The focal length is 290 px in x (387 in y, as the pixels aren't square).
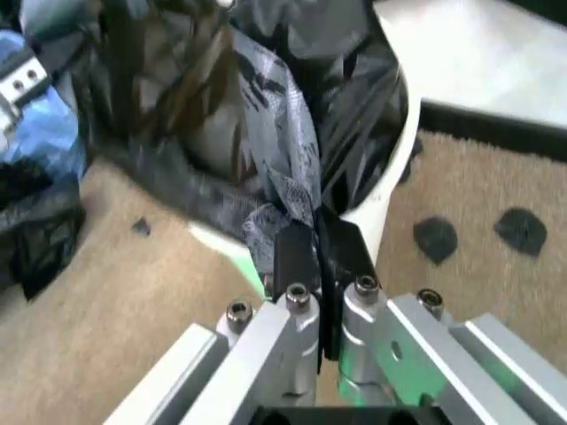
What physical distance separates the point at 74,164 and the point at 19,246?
0.175 meters

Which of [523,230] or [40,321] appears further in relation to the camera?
[40,321]

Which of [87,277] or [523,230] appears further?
[87,277]

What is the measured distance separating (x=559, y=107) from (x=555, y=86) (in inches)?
1.41

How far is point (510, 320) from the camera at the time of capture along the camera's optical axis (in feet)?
1.337

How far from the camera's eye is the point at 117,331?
1.838 ft

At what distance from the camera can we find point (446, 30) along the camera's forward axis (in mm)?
448

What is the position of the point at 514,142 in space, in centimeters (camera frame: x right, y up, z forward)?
(41.7, 9.6, 50.5)

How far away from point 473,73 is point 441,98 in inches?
2.56

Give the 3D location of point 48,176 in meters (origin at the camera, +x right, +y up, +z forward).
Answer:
(-0.537, 0.066, 0.656)

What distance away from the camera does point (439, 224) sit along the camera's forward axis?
486 millimetres

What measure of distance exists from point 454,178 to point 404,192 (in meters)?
0.089

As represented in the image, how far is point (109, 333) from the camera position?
0.564 metres

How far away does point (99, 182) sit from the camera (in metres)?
0.741

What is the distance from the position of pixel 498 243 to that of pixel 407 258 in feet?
0.457

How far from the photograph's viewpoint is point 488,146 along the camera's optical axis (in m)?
0.523

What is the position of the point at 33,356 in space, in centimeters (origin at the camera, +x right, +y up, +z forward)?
(-51.2, -22.0, 58.7)

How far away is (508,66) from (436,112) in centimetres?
11.8

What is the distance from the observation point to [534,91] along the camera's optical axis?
17.56 inches

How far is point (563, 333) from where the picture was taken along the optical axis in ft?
1.273
